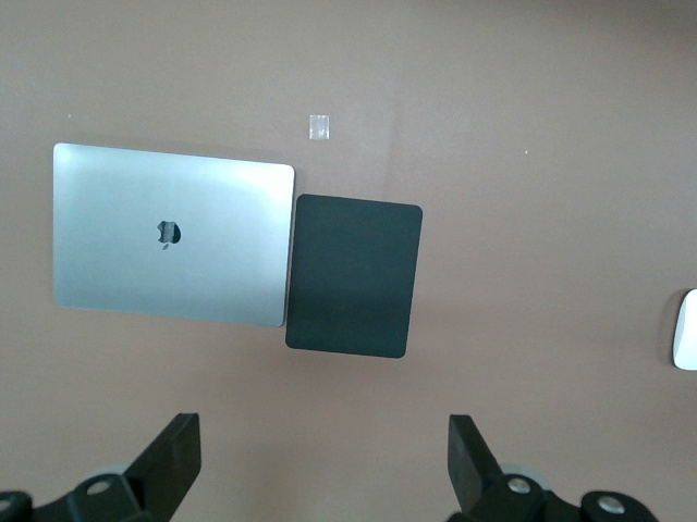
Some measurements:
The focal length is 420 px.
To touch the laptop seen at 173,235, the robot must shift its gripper 21.7 centimetres left, 6.8 centimetres up and 37.9 centimetres forward.
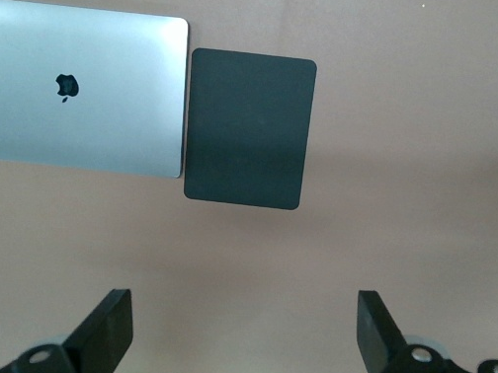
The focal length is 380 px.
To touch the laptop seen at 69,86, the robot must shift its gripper 25.1 centimetres left, 12.2 centimetres up and 34.2 centimetres forward.
